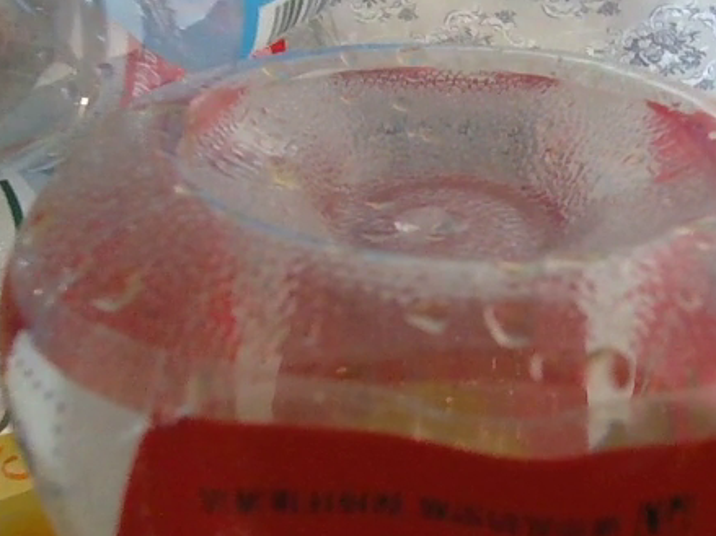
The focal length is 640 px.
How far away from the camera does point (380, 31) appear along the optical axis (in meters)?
0.44

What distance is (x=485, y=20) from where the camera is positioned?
0.41 meters

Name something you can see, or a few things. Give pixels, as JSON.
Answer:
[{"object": "red-labelled bottle", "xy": [423, 336]}]

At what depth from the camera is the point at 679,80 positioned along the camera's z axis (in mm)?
405

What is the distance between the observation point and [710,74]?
0.40 meters

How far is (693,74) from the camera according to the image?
40.0cm

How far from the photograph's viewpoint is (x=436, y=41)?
0.43m

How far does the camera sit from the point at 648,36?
0.39 meters
